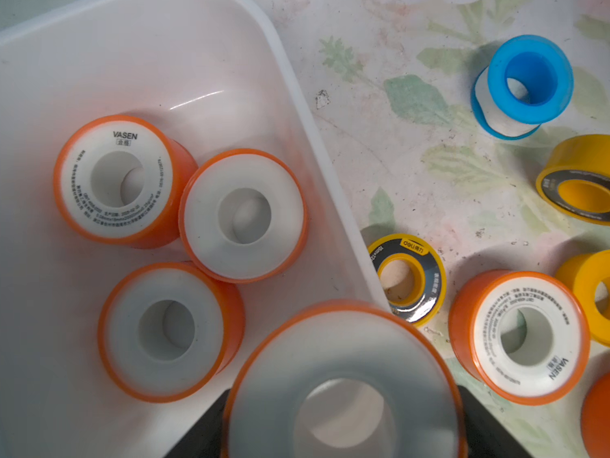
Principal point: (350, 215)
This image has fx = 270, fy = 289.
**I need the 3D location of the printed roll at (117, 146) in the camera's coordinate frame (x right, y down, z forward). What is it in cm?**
[-12.8, -4.7, 15.5]

